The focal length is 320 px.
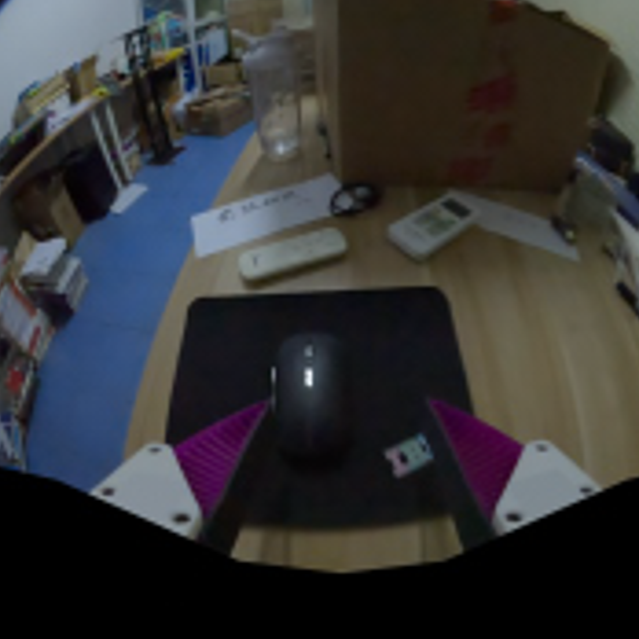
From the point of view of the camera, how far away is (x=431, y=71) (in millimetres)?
267

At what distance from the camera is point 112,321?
1.16 metres

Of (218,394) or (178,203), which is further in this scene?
(178,203)

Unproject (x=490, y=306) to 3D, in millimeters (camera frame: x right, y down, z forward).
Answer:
(175, -10, 298)

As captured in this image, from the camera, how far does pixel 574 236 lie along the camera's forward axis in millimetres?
339

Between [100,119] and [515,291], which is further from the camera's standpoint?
[100,119]

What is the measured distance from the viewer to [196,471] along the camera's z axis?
0.310 ft

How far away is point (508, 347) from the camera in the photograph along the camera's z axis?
27.0 centimetres

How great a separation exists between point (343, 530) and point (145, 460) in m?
0.17

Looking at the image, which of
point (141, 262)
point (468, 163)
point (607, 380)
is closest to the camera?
point (607, 380)

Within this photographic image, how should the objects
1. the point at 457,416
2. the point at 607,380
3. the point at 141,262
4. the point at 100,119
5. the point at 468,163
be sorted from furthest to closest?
the point at 100,119 → the point at 141,262 → the point at 468,163 → the point at 607,380 → the point at 457,416

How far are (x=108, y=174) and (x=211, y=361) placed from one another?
2.04 m

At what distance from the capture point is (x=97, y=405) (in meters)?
0.94

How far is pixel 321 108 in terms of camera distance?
1.701ft

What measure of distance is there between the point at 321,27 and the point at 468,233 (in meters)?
0.38

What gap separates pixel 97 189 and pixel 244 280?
1886 mm

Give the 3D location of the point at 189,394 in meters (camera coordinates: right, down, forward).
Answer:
(-0.114, 0.068, 0.259)

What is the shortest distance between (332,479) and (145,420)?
17.0 cm

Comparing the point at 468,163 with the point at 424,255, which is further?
the point at 468,163

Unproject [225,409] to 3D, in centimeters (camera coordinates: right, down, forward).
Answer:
(-7.8, 7.6, 25.2)

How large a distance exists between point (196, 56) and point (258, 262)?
2.97m

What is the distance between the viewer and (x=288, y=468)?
22.5cm

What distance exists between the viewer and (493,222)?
37.0 cm
